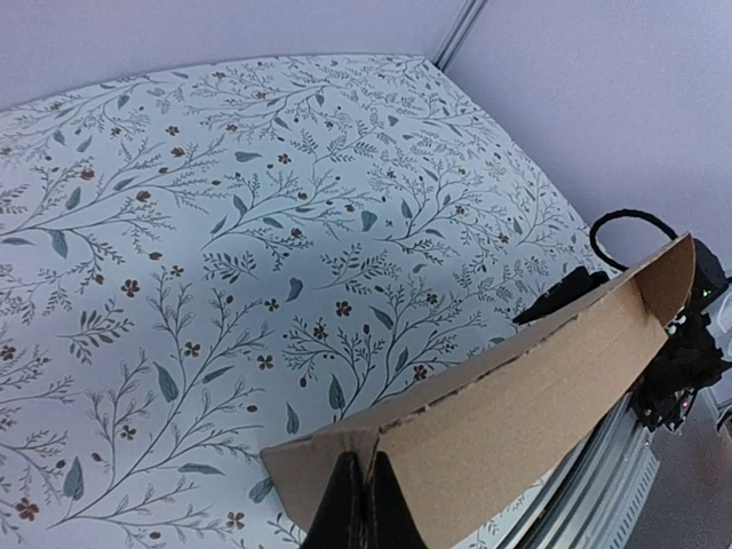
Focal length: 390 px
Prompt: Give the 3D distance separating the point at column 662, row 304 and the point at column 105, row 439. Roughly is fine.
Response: ~407 mm

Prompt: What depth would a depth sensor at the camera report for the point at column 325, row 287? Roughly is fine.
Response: ~376 mm

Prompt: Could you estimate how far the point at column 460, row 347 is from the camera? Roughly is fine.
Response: ~397 mm

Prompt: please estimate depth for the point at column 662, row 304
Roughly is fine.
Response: ~207 mm

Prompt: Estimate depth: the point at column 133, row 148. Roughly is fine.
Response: ~375 mm

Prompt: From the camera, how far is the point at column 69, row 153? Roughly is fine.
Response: ~338 mm

